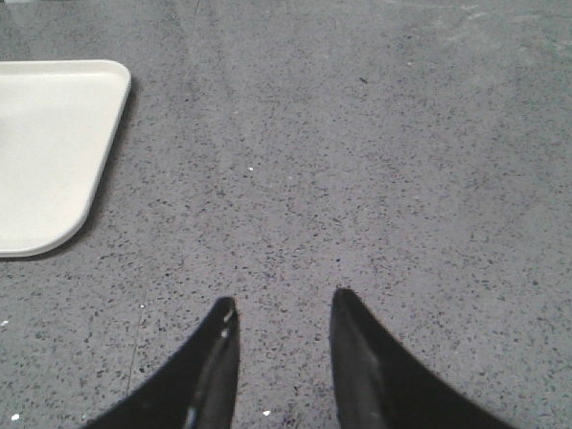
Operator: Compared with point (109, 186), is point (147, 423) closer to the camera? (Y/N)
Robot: Y
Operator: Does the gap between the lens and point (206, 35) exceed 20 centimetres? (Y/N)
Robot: Y
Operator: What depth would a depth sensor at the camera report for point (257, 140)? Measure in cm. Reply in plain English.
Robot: Point (257, 140) sits about 38.1 centimetres away.
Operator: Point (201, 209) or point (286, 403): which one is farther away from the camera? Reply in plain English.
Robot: It's point (201, 209).
